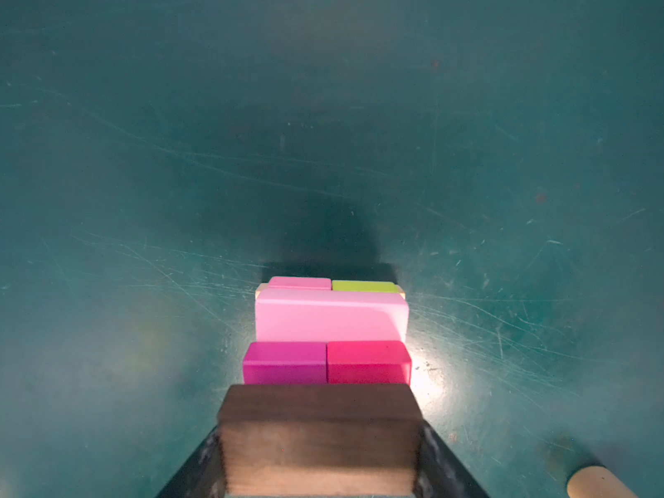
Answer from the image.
How far is it from pixel (x=584, y=279) over to pixel (x=623, y=251)? [cm] Round it. Just the number. -> 2
What distance separates pixel (x=303, y=179) from the camera? [cm] Round it. Just the number. -> 14
Give an estimate of the distance between pixel (x=303, y=179) and pixel (x=248, y=36). [cm] Round it. Just the number. -> 6
More than 40 cm between the camera and pixel (x=101, y=239)? Reply YES or NO. -> NO
Where along the depth axis is pixel (x=623, y=251), counting from the camera? [cm] Round it. Just the number. -> 15
Tell me the distance from the viewpoint to pixel (x=248, y=36). [cm] Round it. Just the number. -> 13
I need the actual distance from pixel (x=520, y=343) to pixel (x=101, y=239), not the on-screen one. [cm] Round it. Just the number. -> 24
